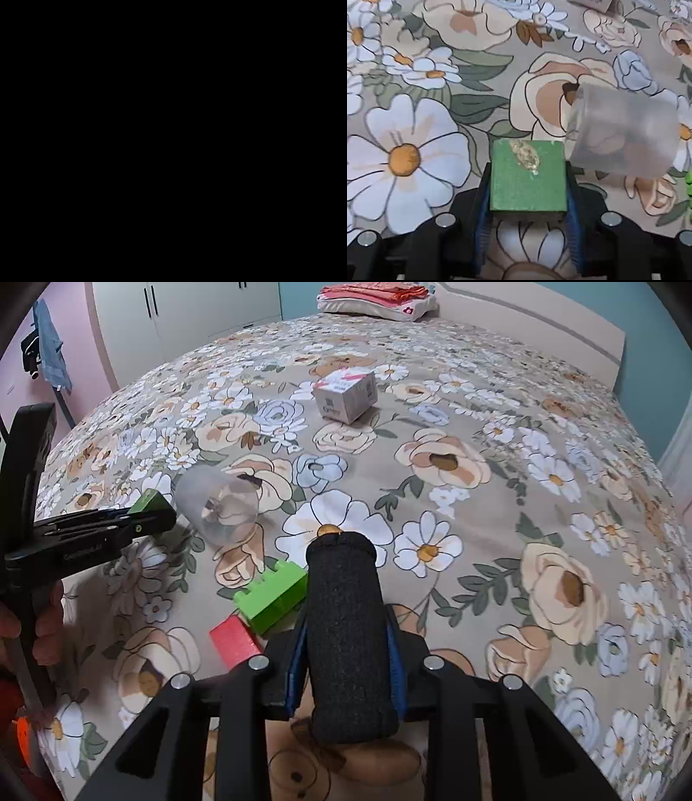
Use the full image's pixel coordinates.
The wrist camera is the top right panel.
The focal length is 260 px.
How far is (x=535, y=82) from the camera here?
174mm

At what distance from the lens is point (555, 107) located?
6.62 inches

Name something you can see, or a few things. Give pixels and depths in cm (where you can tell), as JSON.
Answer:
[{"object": "bed", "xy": [360, 20], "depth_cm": 16.6}, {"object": "green sponge block", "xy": [528, 176], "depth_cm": 10.1}, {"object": "clear plastic cup", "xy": [622, 131]}]

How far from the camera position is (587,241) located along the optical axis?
74 millimetres

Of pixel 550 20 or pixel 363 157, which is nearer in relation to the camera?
pixel 363 157

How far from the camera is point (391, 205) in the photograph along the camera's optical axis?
11.7 centimetres

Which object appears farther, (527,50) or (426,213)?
(527,50)

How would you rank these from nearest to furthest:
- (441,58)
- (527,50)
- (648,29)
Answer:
(441,58) < (527,50) < (648,29)

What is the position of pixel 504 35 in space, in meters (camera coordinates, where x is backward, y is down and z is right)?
(-0.190, -0.080, -0.012)

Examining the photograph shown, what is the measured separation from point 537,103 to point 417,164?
0.274ft

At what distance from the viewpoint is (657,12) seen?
0.280 metres

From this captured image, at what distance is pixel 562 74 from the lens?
0.604ft

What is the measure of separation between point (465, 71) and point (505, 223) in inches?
3.91

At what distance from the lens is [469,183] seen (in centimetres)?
13.3

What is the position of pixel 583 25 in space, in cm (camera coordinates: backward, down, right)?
(-22.4, -10.7, 6.1)

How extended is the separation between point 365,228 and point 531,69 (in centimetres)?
14.5

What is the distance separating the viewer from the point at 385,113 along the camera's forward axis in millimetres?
137

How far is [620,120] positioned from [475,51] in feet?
0.374
